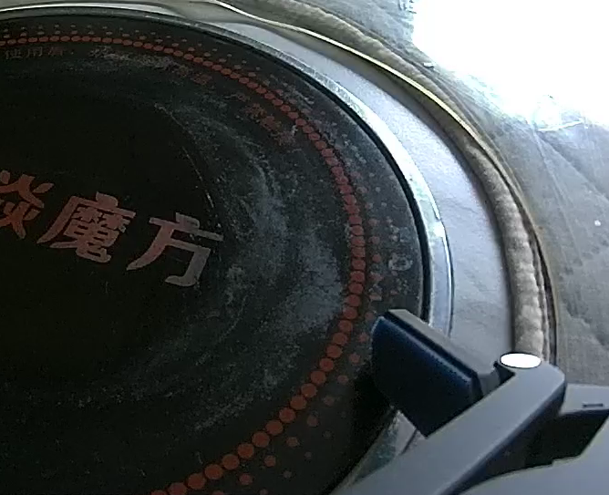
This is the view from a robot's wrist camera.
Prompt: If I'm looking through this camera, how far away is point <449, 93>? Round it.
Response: 24 cm

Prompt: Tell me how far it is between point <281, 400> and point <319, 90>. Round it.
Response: 12 cm

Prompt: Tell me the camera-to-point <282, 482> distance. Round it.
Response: 14 cm

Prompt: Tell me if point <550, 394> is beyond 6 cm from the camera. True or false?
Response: True

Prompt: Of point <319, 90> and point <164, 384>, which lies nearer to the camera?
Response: Point <164, 384>

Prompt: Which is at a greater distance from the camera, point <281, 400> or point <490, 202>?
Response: Point <490, 202>

